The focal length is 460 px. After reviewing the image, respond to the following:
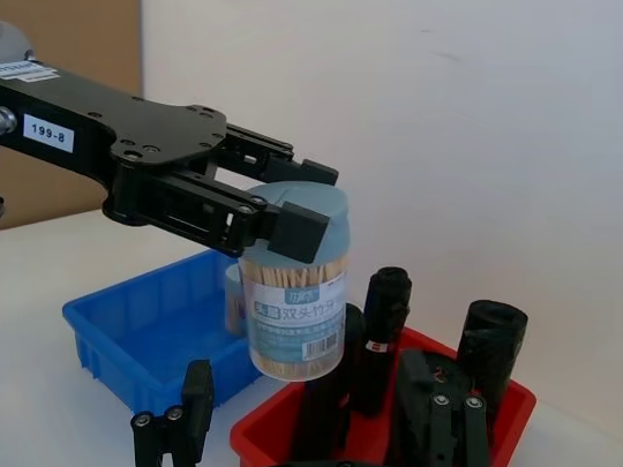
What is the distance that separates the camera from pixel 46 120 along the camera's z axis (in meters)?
0.167

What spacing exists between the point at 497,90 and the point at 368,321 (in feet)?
0.889

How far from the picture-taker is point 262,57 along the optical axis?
2.143 ft

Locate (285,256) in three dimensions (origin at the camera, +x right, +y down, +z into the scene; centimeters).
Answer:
(-1.0, 0.8, 16.9)

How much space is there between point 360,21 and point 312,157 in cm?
18.9

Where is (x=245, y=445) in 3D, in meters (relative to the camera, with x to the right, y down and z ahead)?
(-0.050, 0.159, 0.339)

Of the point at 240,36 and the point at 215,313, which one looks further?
the point at 240,36

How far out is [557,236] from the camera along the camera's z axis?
474 mm

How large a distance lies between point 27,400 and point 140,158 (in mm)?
410

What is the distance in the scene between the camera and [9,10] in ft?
2.100

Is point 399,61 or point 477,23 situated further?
point 399,61

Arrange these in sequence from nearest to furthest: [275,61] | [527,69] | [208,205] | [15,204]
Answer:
[208,205]
[527,69]
[275,61]
[15,204]

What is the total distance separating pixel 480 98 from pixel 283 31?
0.289 metres

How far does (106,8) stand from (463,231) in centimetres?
67.3

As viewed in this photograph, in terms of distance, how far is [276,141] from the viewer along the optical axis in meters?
0.228

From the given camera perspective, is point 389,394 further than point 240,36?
No

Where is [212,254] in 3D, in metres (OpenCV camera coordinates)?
(-0.132, 0.028, 0.605)

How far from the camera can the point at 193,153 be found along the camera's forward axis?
168mm

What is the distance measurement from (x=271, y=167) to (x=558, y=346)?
43.6cm

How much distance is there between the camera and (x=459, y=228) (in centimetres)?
53.9

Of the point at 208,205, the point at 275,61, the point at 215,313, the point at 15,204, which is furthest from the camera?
the point at 15,204

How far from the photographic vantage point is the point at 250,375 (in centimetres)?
48.4

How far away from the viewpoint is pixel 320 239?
165mm
